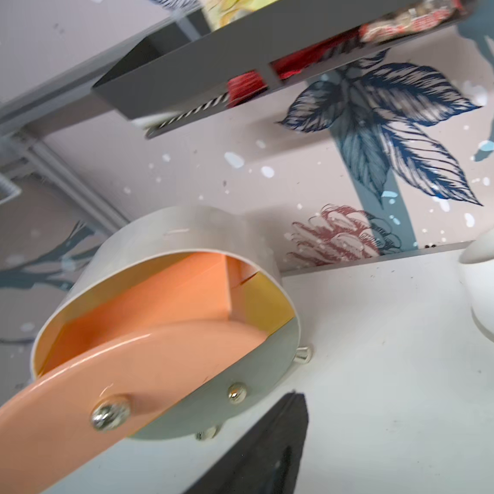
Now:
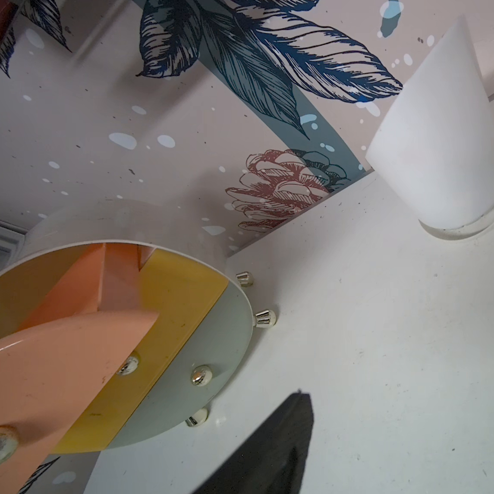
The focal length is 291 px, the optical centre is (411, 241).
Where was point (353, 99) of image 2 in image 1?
[431, 193]
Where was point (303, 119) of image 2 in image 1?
[386, 193]
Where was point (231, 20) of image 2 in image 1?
[367, 113]
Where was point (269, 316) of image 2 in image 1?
[306, 353]
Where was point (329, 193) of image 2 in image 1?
[380, 255]
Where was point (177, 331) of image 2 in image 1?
hidden
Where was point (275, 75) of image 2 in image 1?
[380, 157]
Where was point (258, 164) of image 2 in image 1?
[331, 213]
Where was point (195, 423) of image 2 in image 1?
[202, 438]
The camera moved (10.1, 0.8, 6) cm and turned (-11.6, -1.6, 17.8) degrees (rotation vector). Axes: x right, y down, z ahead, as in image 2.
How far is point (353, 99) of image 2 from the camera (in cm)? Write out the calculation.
In image 1: (431, 193)
Lens distortion: small, but non-square pixels can throw off triangulation
Estimated depth ≈ 45.7 cm
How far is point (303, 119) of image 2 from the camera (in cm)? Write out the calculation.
In image 1: (386, 193)
Lens distortion: small, but non-square pixels can throw off triangulation
Estimated depth ≈ 47.1 cm
